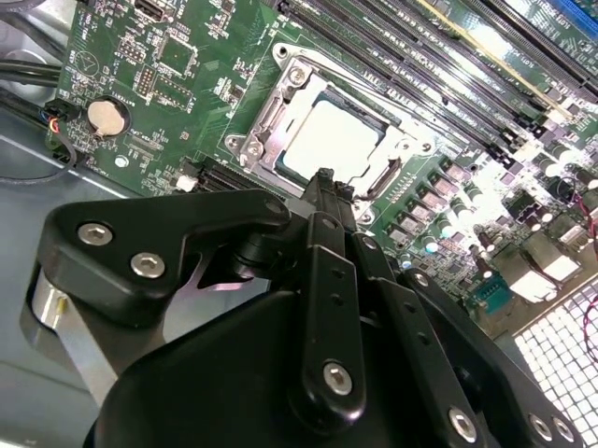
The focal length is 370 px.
**What's the spatial distance between point [424, 15] and point [218, 403]? Report lengths in metres.**
0.184 meters

**What is the depth value of point [301, 183]? Report lengths in metres.**
0.217 meters

**What's the camera depth reading for point [155, 347]? Report lengths in metres.**
0.070 meters

**From where the camera sits, does point [424, 15] lie nearer than point [218, 403]? Answer yes or no.**
No

**Which lies at the greater depth: point [350, 111] or point [328, 347]?**
Point [350, 111]

**What depth would a depth sensor at the camera report for point [249, 232]? Report lengths in metres.**
0.104 meters

